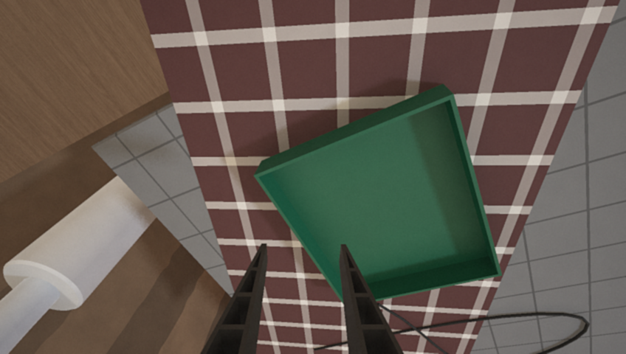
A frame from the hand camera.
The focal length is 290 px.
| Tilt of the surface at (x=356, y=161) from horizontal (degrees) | 0 |
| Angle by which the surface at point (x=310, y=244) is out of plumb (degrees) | 1 |
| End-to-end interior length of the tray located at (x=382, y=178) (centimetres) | 17 |
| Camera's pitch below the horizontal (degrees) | 57 |
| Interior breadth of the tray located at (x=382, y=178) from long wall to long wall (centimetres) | 14 |
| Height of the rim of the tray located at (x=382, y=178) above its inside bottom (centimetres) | 2 |
